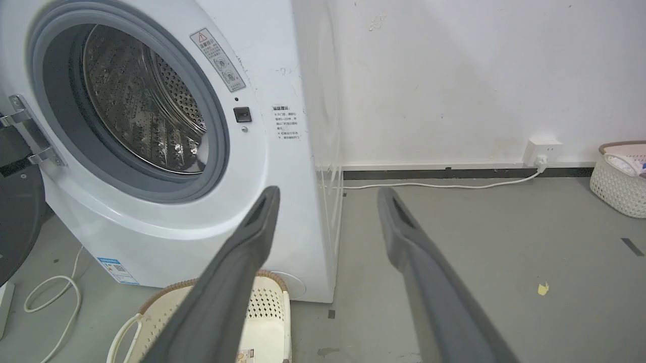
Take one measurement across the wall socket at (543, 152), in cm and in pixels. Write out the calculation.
Real span ~ 11.3 cm
Edge pixels: (525, 151), (560, 154)
Span in pixels = sqrt((560 - 525)**2 + (154 - 151)**2) = 35 px
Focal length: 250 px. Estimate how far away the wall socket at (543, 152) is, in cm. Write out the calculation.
Depth = focal length * real span / span in pixels = 250 * 11.3 / 35 = 80.7 cm
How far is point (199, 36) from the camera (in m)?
0.301
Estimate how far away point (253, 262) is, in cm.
7.6
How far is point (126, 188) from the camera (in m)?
0.476
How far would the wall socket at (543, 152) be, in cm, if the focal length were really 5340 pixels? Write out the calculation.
Depth = focal length * real span / span in pixels = 5340 * 11.3 / 35 = 1724.1 cm
